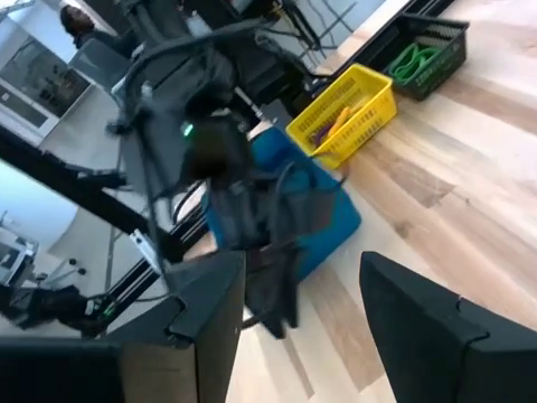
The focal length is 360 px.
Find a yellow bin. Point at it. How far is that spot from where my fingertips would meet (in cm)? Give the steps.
Where the fingertips would meet: at (303, 265), depth ≈ 10.9 cm
Yellow bin: at (361, 85), depth ≈ 59.5 cm
Forward = object depth - fingertip depth = 59.5 - 10.9 = 48.6 cm
Right of the fingertips ≈ 14.3 cm
Down from the fingertips ≈ -21.3 cm
Straight-line distance = √(forward² + right² + down²) = √(48.6² + 14.3² + (-21.3)²) = 55.0 cm
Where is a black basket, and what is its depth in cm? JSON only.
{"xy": [436, 33], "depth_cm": 53.0}
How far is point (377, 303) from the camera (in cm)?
9.1
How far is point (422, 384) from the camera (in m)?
0.070
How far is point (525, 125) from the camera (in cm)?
39.5
